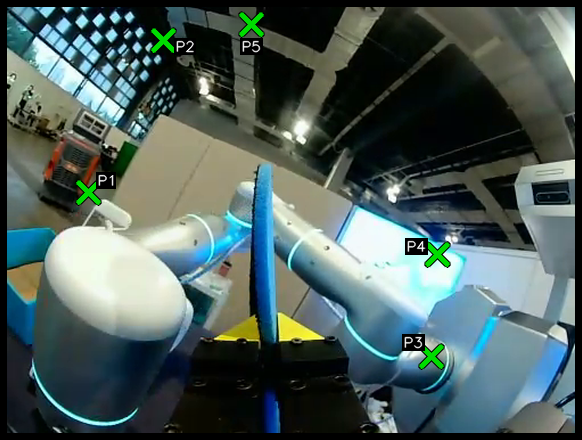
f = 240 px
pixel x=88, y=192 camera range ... 3.57 m
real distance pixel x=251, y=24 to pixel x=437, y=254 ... 5.55 m
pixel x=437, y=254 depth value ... 1.58 m
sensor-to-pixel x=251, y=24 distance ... 4.01 m
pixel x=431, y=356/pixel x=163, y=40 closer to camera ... Pixel x=431, y=356
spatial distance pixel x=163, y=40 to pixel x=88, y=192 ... 5.51 m
